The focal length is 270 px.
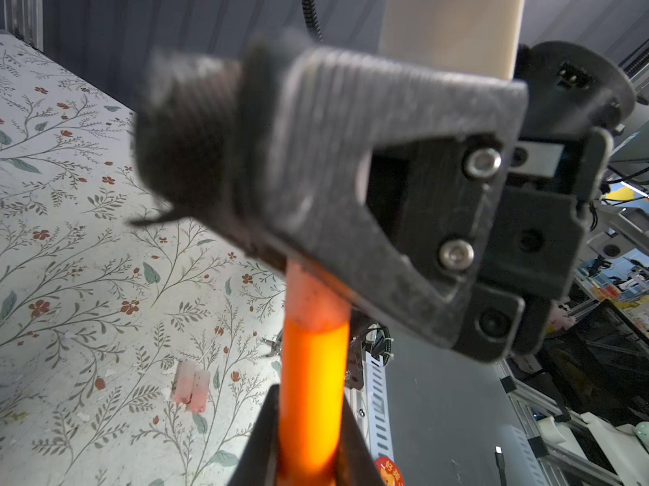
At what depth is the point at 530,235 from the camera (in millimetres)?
83

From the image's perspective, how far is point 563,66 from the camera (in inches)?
5.42

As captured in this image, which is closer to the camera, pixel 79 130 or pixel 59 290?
pixel 59 290

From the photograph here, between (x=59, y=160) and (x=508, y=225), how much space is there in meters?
0.52

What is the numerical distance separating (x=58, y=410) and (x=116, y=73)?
0.62 meters

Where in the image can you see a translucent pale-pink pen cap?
[310,295]

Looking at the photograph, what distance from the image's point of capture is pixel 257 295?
1.365ft

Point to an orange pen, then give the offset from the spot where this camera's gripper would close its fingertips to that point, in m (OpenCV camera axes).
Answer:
[313,391], offset (0.006, -0.020, -0.033)

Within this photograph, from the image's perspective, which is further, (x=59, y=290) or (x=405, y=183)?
(x=59, y=290)

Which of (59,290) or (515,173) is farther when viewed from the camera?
(59,290)

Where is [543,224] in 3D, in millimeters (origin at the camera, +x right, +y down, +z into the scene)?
(60, -5, 80)

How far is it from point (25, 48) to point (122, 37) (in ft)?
0.53

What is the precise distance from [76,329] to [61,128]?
32.7 centimetres

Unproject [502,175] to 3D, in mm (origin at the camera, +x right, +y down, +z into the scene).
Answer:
(44, -16, 71)

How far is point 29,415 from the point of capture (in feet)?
0.66

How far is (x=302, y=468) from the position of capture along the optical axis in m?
0.06

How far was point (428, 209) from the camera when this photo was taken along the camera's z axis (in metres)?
0.07

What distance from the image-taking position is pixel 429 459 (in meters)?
0.41

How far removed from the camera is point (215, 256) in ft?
1.36
